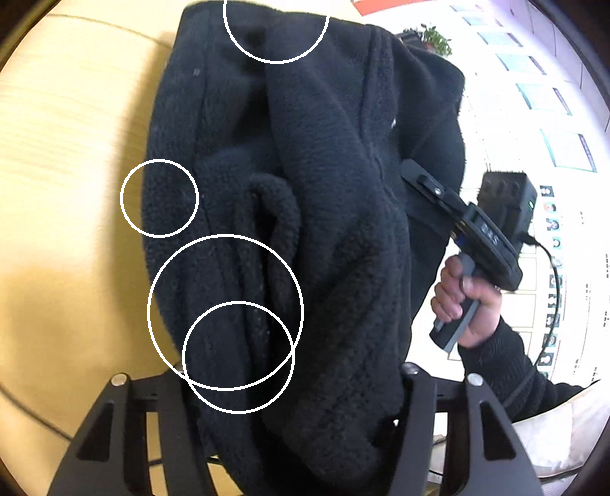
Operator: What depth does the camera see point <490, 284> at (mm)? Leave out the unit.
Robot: 180
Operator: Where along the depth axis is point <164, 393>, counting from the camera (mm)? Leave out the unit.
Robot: 59
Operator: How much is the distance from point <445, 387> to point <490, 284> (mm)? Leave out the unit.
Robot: 187
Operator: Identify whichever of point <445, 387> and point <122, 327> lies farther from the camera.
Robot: point <122, 327>
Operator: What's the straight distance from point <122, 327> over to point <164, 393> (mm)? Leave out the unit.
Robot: 107
